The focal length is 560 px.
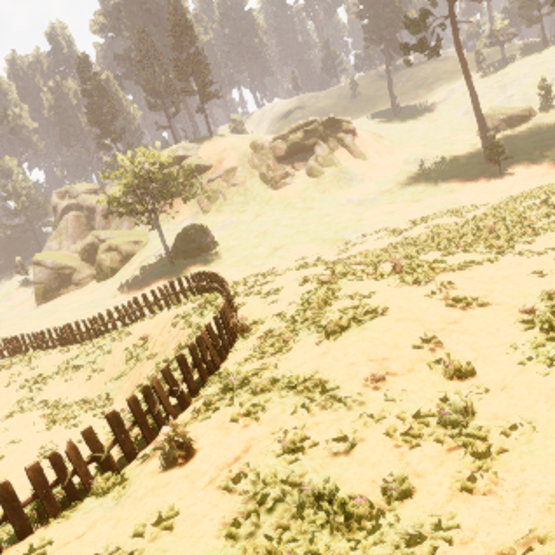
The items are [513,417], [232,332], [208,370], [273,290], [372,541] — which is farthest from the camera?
[273,290]

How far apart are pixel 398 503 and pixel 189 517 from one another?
11.9ft

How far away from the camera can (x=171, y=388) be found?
14280 mm

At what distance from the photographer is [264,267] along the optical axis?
134 ft

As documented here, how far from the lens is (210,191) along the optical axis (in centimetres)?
6174

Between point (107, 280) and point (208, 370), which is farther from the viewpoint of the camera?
point (107, 280)

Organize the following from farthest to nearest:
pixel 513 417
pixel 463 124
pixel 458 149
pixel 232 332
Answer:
pixel 463 124 > pixel 458 149 > pixel 232 332 > pixel 513 417

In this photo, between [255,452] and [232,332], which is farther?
[232,332]

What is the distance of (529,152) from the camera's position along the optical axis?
155ft

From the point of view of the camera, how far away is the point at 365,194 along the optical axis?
50980mm

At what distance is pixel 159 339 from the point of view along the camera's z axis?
82.5 ft

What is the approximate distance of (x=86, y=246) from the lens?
62541 millimetres

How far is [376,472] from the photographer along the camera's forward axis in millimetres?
9506

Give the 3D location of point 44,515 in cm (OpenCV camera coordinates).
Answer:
(-475, 493, 1211)

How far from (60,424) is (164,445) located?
14.3 metres

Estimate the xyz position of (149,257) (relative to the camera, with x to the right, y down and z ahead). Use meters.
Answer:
(-12.14, -1.93, 55.60)

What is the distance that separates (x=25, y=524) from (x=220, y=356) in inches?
260

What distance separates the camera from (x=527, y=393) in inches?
407

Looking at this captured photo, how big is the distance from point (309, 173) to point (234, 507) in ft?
170

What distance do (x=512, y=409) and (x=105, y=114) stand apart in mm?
76719

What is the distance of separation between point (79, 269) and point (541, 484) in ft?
195

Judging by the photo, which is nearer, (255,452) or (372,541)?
(372,541)

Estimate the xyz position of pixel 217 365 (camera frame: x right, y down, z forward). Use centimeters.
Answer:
(-164, 252, 1621)
